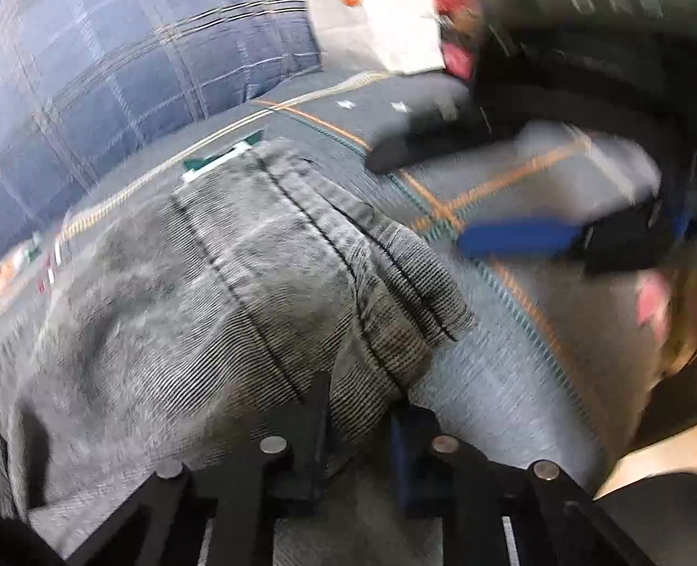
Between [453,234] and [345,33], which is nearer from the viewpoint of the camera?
[453,234]

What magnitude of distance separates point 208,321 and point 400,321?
0.070 meters

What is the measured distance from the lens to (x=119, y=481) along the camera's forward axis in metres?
0.089

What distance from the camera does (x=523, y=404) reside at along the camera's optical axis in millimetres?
119

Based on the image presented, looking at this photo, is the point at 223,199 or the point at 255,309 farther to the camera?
the point at 223,199

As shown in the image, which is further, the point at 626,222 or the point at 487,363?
the point at 487,363

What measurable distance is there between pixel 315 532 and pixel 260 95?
0.450 meters

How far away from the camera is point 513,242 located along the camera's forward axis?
127mm

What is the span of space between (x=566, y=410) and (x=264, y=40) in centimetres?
46.9

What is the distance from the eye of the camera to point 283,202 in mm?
149

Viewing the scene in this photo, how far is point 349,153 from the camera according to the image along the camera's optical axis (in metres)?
0.211

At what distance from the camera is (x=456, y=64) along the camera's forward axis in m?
0.318

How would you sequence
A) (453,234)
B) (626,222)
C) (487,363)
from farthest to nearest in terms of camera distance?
(453,234), (487,363), (626,222)

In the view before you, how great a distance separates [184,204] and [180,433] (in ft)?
0.341

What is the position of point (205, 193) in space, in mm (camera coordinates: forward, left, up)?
(150, 69, 44)

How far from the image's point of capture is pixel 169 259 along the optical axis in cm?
13.4

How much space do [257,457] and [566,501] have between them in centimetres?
7.3

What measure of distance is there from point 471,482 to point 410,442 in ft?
0.075

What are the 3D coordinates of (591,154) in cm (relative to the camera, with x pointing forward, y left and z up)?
(25.3, -24.0, 13.1)

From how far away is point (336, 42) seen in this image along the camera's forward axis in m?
0.348

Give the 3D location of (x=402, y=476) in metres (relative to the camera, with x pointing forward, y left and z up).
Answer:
(0.072, -0.013, -0.047)

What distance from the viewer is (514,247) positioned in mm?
127

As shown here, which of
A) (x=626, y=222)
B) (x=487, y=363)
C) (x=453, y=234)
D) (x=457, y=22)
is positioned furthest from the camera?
(x=457, y=22)
